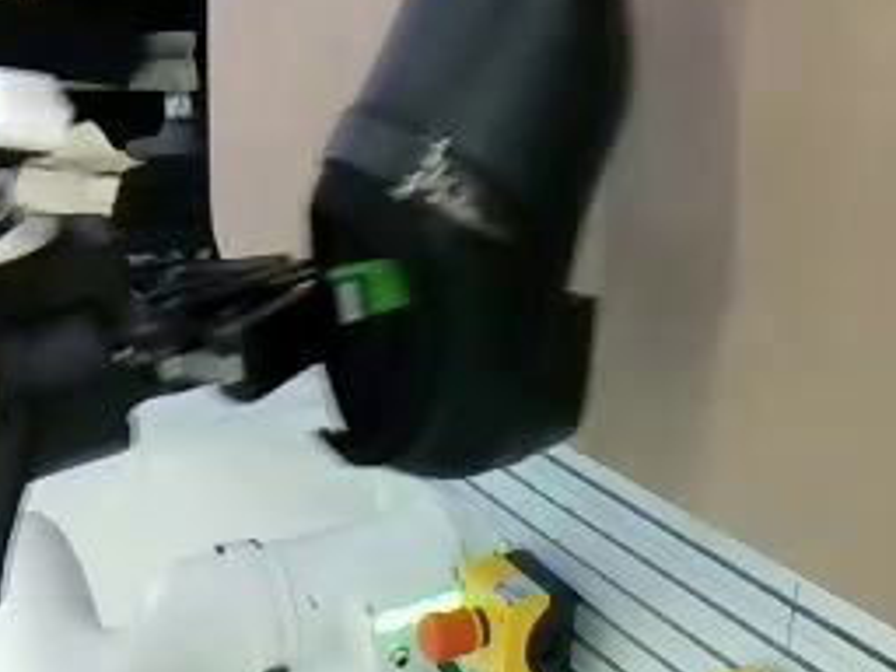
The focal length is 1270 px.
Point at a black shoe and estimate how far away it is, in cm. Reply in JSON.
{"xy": [481, 131], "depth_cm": 44.0}
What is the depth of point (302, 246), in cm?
87.1
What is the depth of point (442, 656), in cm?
88.7
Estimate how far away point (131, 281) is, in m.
0.449
